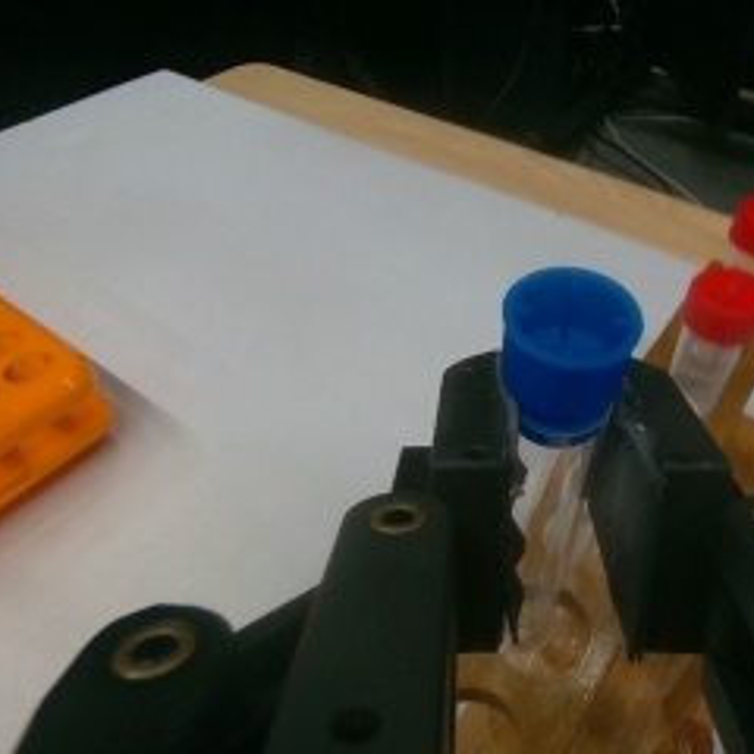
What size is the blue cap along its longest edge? 1.9 centimeters
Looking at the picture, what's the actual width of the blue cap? 1.3 centimeters
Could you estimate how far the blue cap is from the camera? 7.3 centimeters
